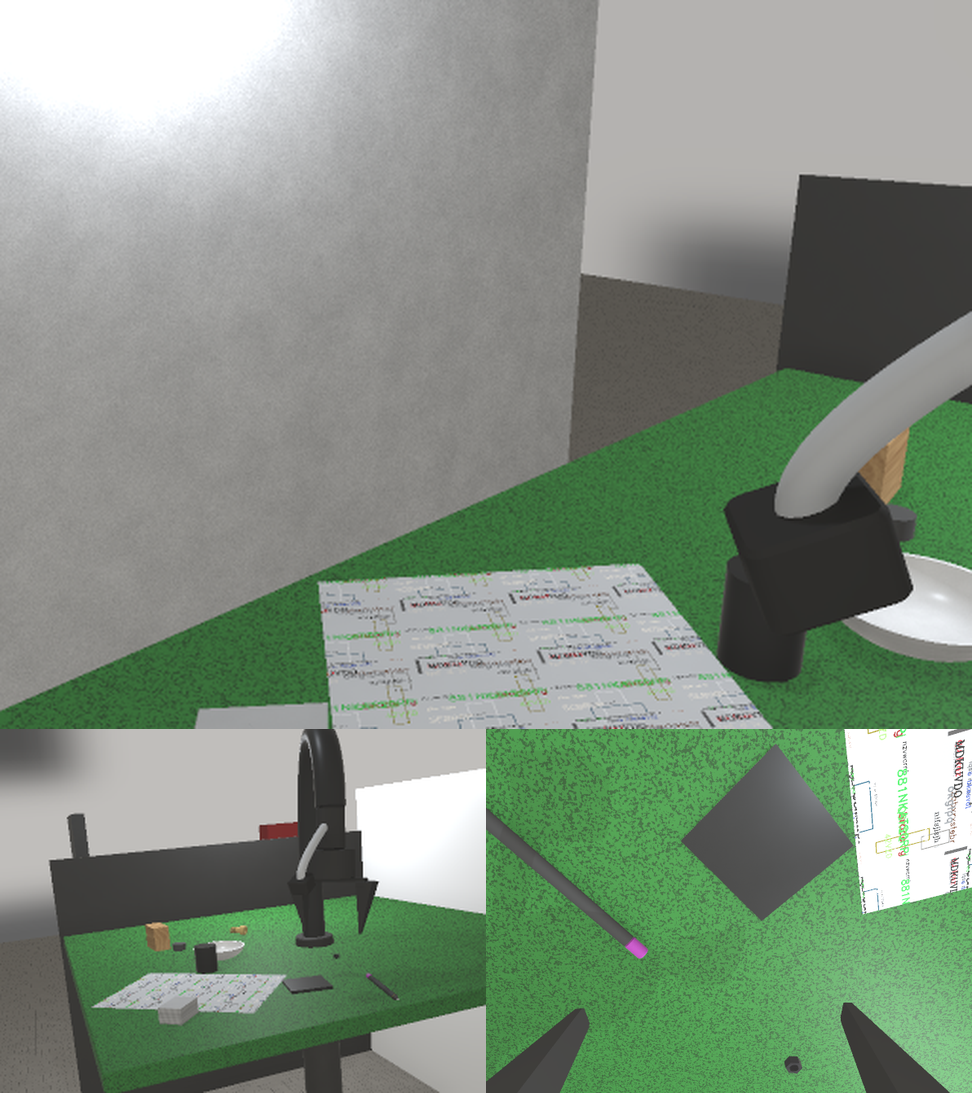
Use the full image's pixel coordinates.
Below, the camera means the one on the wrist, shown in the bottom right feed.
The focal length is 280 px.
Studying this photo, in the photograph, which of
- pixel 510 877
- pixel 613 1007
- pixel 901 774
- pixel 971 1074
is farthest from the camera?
pixel 971 1074

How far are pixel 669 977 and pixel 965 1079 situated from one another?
0.962ft

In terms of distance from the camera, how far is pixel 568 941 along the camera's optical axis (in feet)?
0.652

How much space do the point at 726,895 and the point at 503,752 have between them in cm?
14.5

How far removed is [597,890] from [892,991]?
9.06 inches

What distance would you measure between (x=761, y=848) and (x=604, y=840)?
0.095m

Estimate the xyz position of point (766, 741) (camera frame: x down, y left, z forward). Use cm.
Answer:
(-9.1, -2.0, 14.9)

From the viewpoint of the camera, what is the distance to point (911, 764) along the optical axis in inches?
6.05

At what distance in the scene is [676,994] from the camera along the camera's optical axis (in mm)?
219

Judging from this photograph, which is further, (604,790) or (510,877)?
(510,877)

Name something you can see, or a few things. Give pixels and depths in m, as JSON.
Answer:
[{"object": "pen", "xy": [554, 877], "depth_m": 0.171}, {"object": "nut", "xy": [793, 1064], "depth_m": 0.243}, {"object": "tile", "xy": [767, 835], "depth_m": 0.164}]

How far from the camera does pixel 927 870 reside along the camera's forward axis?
0.587 ft

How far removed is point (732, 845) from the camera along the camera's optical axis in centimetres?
16.6

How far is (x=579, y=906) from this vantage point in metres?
0.178

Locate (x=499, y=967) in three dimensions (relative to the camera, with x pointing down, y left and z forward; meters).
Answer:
(0.041, 0.168, 0.207)

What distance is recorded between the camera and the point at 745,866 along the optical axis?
17.1 cm

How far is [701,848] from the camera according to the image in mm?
167

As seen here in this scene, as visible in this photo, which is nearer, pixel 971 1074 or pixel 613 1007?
pixel 613 1007
